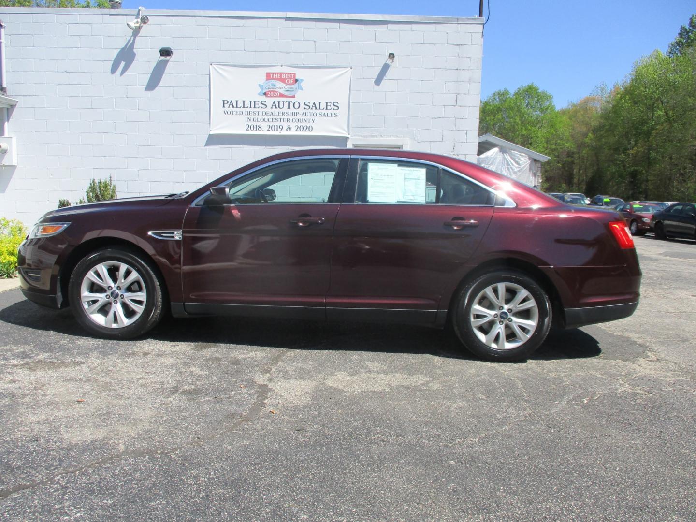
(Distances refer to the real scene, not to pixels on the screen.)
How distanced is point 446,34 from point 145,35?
567cm

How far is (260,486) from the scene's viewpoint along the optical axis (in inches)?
99.9

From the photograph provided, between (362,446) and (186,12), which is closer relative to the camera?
(362,446)

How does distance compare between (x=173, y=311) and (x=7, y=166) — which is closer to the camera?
(x=173, y=311)

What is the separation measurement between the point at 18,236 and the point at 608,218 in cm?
875

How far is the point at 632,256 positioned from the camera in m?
4.40

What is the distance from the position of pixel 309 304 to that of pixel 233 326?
3.91 feet

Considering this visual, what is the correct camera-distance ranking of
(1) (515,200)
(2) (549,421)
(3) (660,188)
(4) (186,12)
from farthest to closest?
(3) (660,188) → (4) (186,12) → (1) (515,200) → (2) (549,421)

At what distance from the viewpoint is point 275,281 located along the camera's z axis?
4.43 m

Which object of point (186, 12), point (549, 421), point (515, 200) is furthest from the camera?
point (186, 12)

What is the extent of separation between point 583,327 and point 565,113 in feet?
249

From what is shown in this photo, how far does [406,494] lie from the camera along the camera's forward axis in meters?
2.50

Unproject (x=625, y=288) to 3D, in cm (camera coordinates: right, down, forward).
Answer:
(225, 22, 436)

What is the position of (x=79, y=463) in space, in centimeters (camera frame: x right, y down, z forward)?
(-134, 101, 269)

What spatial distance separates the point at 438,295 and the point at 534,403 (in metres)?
1.14

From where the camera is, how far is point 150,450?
283cm

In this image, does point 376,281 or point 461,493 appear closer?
point 461,493

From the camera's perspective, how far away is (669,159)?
39531mm

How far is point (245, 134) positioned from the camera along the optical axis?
1025cm

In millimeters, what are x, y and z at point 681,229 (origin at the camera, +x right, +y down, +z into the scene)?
(12014, -1122, 19328)

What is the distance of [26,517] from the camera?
226cm

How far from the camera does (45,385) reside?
3.63 metres

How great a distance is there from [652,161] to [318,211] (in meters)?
45.3
